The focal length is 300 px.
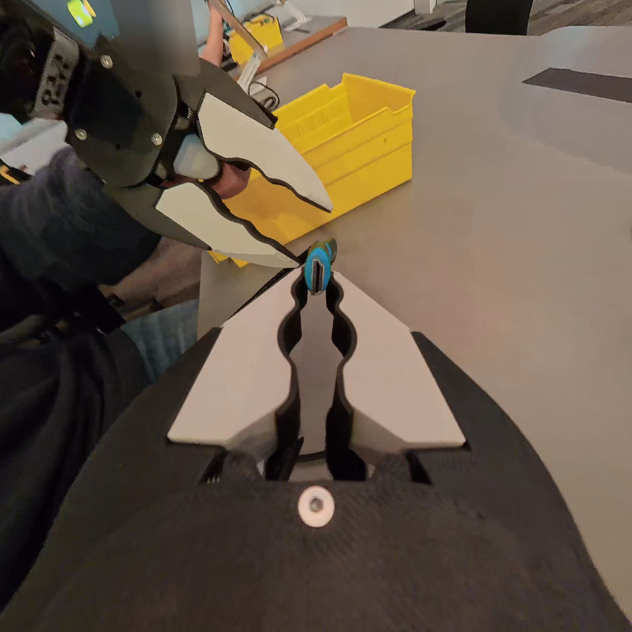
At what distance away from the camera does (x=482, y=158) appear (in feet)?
1.220

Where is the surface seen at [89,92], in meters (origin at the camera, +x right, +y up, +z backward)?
(-0.123, 0.121, -0.154)

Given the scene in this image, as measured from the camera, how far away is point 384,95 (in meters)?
0.365

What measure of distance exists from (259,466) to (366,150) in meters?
0.357

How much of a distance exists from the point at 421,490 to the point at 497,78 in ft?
2.258

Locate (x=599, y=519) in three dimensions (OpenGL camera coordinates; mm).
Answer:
(143, -102, -157)

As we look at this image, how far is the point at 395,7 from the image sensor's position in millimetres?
3784

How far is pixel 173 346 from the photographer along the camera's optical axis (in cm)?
37.9

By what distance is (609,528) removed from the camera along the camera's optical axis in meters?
0.154

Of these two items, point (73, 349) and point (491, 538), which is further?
point (73, 349)

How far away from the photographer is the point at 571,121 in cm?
35.4

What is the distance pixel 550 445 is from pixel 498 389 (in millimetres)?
40

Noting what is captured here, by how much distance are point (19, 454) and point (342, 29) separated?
6.252 ft

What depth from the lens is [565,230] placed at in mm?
265

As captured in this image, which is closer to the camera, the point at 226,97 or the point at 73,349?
the point at 226,97

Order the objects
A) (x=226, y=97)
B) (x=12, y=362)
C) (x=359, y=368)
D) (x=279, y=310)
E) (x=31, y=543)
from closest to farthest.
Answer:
(x=359, y=368) < (x=279, y=310) < (x=226, y=97) < (x=31, y=543) < (x=12, y=362)

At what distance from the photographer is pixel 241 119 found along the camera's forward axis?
0.161 metres

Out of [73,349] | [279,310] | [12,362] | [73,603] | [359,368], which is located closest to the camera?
[73,603]

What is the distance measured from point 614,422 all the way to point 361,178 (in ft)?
1.056

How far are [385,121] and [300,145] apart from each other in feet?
0.691

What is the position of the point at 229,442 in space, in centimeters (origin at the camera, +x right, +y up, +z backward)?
(-1.8, -2.6, -6.4)

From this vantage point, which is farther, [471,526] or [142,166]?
[142,166]

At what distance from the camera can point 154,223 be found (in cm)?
18.0
